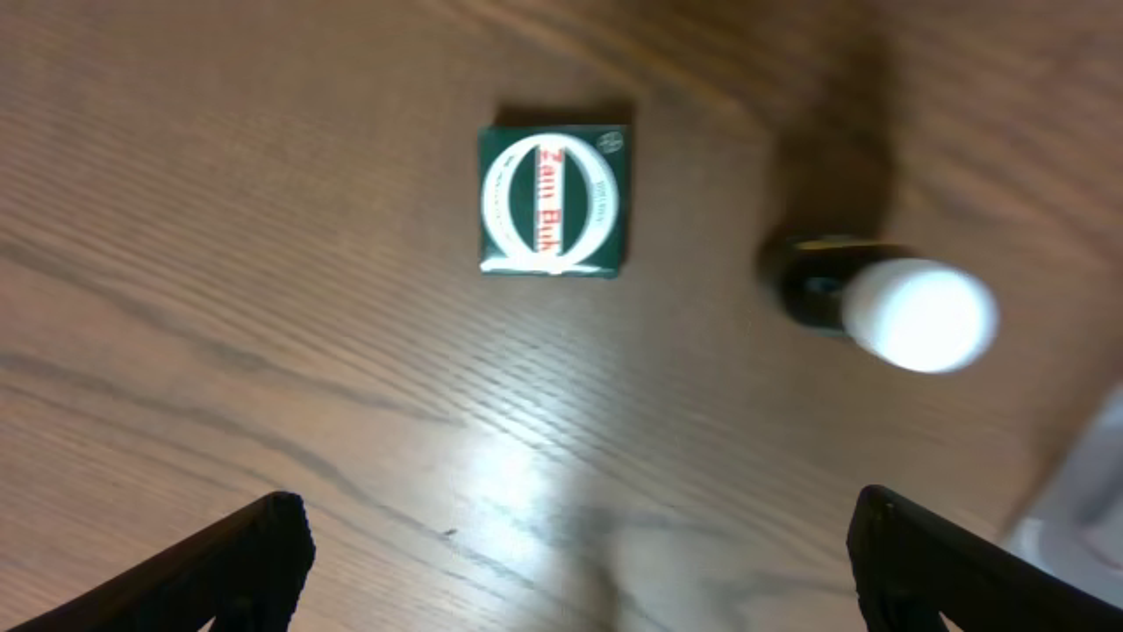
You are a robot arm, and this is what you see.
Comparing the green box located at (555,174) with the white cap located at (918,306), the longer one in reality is the green box.
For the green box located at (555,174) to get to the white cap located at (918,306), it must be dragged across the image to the right.
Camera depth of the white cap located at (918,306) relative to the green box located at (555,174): closer.
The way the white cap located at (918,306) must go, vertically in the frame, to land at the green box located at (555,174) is up.
